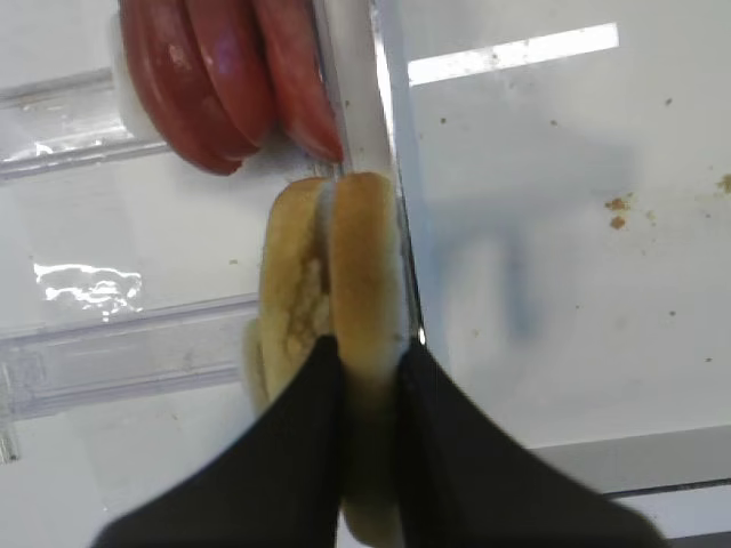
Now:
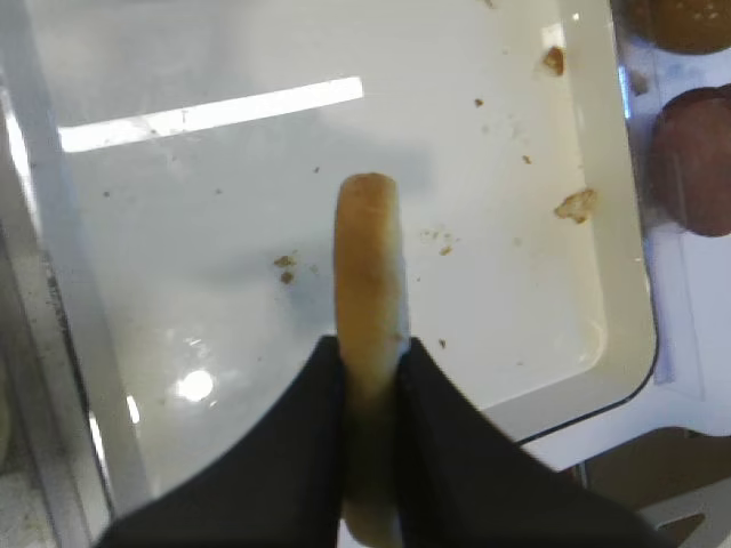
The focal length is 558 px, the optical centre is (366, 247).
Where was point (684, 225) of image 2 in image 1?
out of view
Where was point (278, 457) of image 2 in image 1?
on the gripper
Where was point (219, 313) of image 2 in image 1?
[539, 252]
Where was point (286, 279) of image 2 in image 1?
[616, 224]
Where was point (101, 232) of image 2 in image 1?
[436, 160]
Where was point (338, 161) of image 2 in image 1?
[697, 93]
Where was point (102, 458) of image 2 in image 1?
hidden
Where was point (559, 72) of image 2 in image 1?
out of view
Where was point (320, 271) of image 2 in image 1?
[656, 219]
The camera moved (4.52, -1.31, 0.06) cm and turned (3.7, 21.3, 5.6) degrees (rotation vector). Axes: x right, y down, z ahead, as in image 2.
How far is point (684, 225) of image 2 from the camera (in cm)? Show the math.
In image 1: out of view, so can't triangulate
Estimated depth ~ 27.3 cm
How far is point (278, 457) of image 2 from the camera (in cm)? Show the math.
In image 1: it moves with the camera, so can't triangulate
Estimated depth ~ 7.2 cm
